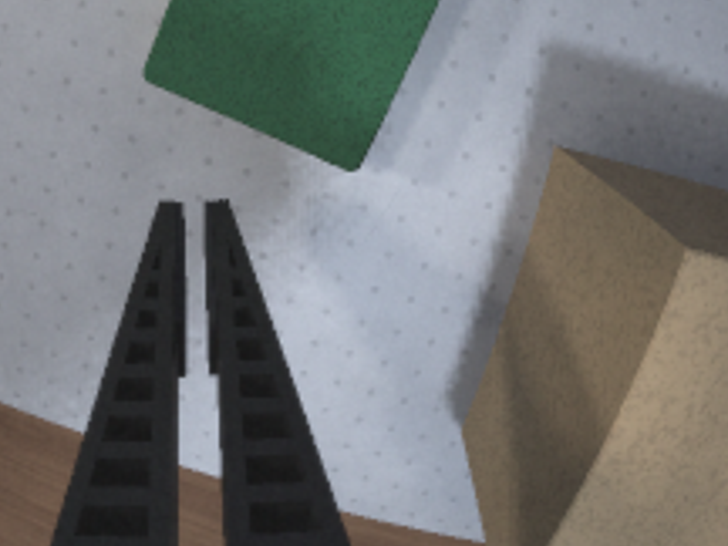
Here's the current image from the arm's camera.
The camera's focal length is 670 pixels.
the spot at (190, 82) observed depth: 18.3 centimetres
the box @ (699, 402) depth (from camera): 15.0 centimetres
depth excess of the spot at (298, 278) over the spot at (284, 102): 5.0 centimetres
camera-to-spot at (685, 25) distance: 20.8 centimetres
farther from camera (the spot at (412, 8) vs the spot at (1, 254)): The spot at (1, 254)
